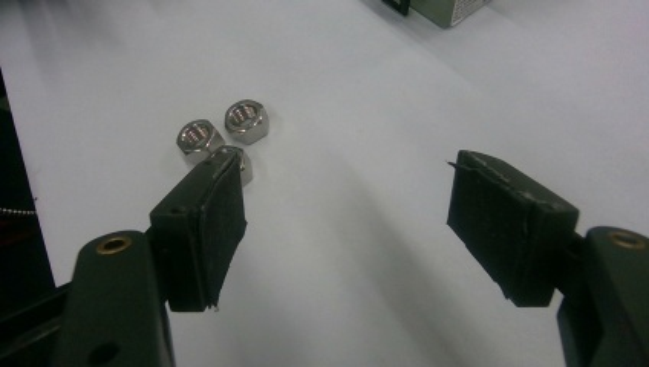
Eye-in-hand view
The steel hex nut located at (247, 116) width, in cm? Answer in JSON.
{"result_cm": 2.2}
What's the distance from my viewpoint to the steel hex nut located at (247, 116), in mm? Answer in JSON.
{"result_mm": 180}
